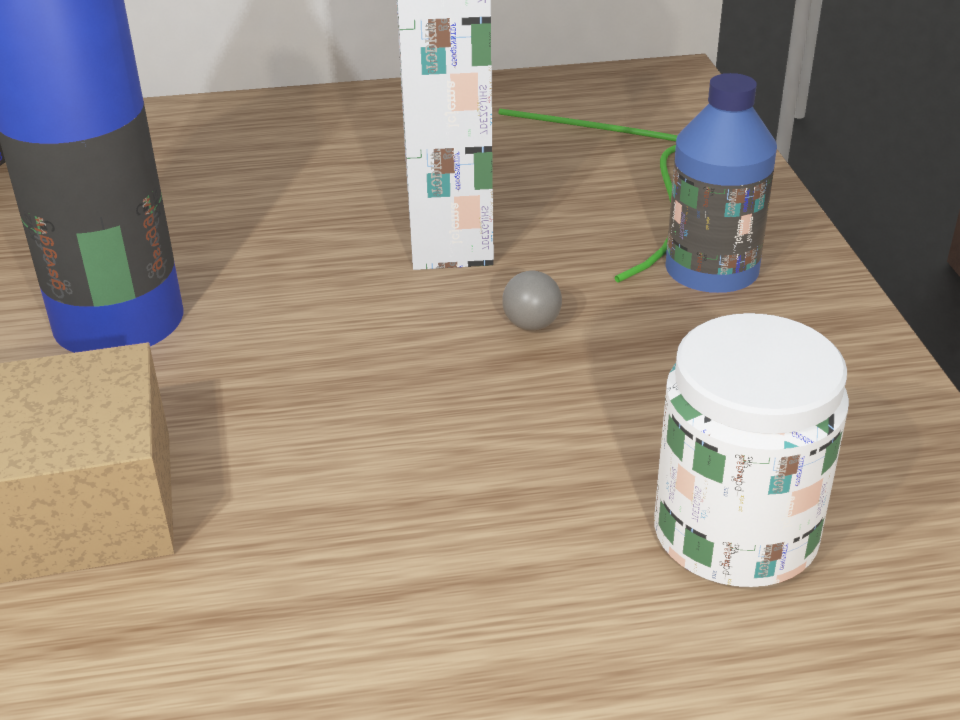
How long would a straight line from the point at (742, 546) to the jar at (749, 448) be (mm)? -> 64
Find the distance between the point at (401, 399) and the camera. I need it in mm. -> 777
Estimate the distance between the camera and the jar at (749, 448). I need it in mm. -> 585
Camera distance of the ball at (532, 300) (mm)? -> 807
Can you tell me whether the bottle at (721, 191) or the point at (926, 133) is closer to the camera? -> bottle at (721, 191)
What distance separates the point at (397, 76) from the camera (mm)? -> 1162
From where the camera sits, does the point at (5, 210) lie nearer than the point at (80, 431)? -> No
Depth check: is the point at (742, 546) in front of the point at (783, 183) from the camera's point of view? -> Yes
